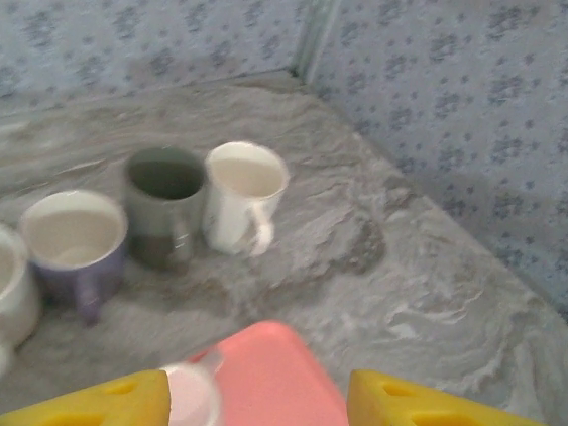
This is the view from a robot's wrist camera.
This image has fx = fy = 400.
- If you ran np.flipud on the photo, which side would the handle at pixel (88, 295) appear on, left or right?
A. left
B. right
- A. left
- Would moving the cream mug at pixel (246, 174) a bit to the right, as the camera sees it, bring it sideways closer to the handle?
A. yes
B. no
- B. no
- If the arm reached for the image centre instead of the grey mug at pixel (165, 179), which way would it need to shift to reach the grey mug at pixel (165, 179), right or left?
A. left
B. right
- A. left
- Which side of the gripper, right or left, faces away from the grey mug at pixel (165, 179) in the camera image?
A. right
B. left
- A. right
